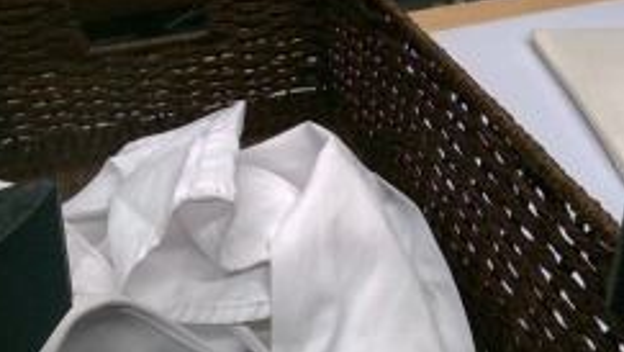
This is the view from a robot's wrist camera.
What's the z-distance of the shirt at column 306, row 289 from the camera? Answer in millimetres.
The camera is 202 mm from the shirt at column 306, row 289.
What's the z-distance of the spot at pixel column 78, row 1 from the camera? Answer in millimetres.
The camera is 335 mm from the spot at pixel column 78, row 1.
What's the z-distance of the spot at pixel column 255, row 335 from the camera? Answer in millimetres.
The camera is 201 mm from the spot at pixel column 255, row 335.
